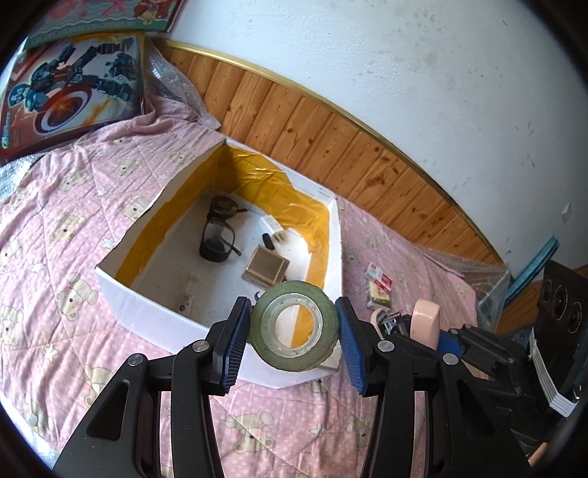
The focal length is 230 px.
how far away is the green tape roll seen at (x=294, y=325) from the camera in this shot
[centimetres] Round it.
Maybe 32 centimetres.

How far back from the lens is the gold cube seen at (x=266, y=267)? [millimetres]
Depth: 310 millimetres.

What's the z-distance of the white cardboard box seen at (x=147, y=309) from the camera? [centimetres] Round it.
Looks like 14 centimetres.

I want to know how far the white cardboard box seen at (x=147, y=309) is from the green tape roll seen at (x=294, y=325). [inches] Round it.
9 inches or so.

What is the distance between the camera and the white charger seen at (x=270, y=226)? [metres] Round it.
I'd say 0.41 metres.

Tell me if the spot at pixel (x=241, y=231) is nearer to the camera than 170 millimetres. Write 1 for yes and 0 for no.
0

